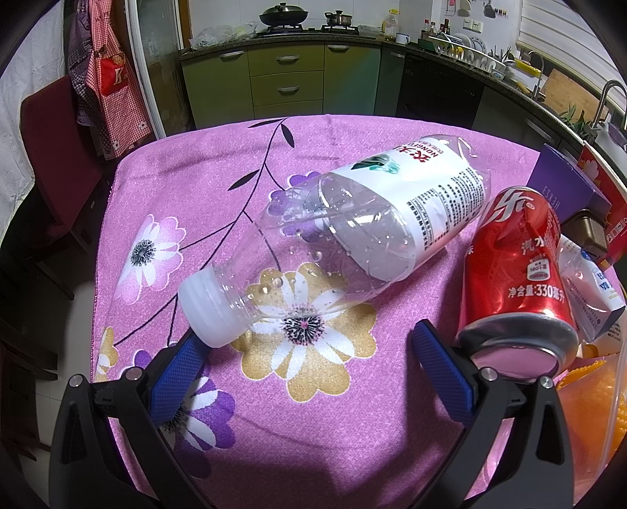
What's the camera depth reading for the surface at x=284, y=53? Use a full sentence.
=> The z-distance from the camera to the surface at x=284, y=53 is 1066 mm.
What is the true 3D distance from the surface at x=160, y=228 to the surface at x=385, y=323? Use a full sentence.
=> The actual distance between the surface at x=160, y=228 and the surface at x=385, y=323 is close to 164 mm.
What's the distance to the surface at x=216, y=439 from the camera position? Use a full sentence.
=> From the lens, the surface at x=216, y=439 is about 81 mm away.
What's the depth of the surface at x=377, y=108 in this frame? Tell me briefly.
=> The depth of the surface at x=377, y=108 is 1467 mm.
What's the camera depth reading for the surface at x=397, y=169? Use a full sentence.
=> The surface at x=397, y=169 lies at roughly 99 mm from the camera.
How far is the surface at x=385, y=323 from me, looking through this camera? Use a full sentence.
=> From the viewpoint of this photo, the surface at x=385, y=323 is 117 mm away.
